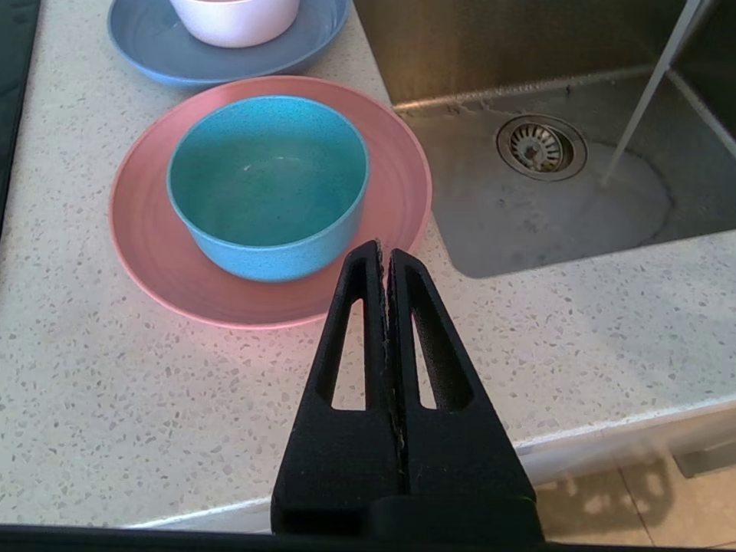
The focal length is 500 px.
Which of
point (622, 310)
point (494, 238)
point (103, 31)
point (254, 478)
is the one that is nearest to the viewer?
point (254, 478)

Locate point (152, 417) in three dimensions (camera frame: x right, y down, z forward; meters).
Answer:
(-0.110, 0.072, 0.245)

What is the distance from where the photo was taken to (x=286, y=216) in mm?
300

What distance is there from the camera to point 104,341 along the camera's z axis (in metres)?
0.264

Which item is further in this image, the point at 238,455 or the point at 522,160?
the point at 522,160

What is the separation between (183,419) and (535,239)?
18.13 inches

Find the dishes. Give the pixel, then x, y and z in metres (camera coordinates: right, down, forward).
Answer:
[268, 192], at (-0.062, -0.053, 0.307)

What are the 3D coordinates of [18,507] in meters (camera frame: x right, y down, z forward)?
(-0.164, 0.109, 0.220)

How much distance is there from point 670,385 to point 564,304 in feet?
0.224

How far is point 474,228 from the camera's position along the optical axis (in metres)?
0.595

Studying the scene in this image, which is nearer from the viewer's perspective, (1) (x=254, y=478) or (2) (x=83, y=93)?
(1) (x=254, y=478)

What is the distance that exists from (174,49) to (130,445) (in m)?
0.309

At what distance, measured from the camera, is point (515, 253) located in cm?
57.9

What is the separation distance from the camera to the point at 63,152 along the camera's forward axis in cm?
33.5

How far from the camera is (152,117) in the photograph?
1.162 ft

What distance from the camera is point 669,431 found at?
30.0 cm

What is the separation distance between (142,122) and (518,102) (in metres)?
0.525

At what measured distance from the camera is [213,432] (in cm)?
24.4
